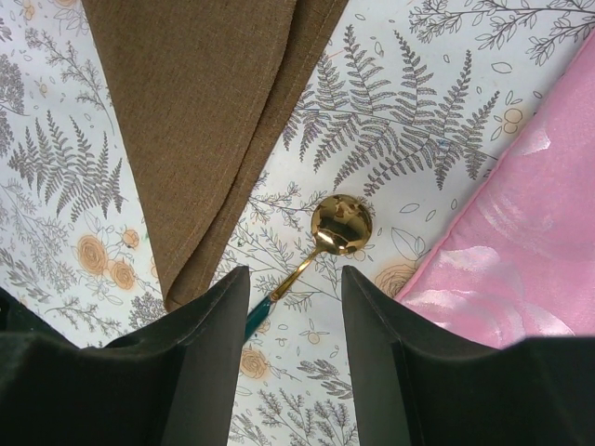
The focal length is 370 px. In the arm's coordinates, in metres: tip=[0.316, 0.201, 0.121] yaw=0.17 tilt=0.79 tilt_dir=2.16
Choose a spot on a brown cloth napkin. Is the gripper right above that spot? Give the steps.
Brown cloth napkin: pixel (207, 76)
Spot straight below the gripper: (345, 238)
Error right in the image ≈ -0.111 m
Error up in the image ≈ 0.107 m
Image right, in the arm's axes = (cos(yaw), sin(yaw)) = (cos(0.17), sin(0.17)) = (0.986, 0.169)
Image up, in the arm's axes = (-sin(yaw), cos(yaw)) = (-0.169, 0.986)
Move = error right × image right + error up × image up = -0.111 × (0.986, 0.169) + 0.107 × (-0.169, 0.986) = (-0.128, 0.087) m
New position = tip + move = (0.316, 0.201) + (-0.128, 0.087) = (0.188, 0.288) m
Distance to move = √((-0.128)² + 0.087²) = 0.155 m
Lined up (within 0.02 m)? 0.155 ≥ 0.02, so no
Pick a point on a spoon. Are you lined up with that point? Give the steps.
Spoon: pixel (341, 222)
Spot straight below the gripper: (345, 238)
Error right in the image ≈ -0.001 m
Error up in the image ≈ 0.010 m
Image right, in the arm's axes = (cos(yaw), sin(yaw)) = (cos(0.17), sin(0.17)) = (0.986, 0.169)
Image up, in the arm's axes = (-sin(yaw), cos(yaw)) = (-0.169, 0.986)
Move = error right × image right + error up × image up = -0.001 × (0.986, 0.169) + 0.010 × (-0.169, 0.986) = (-0.003, 0.010) m
New position = tip + move = (0.316, 0.201) + (-0.003, 0.010) = (0.313, 0.211) m
Distance to move = √((-0.003)² + 0.010²) = 0.010 m
Lined up (within 0.02 m)? 0.010 < 0.02, so yes
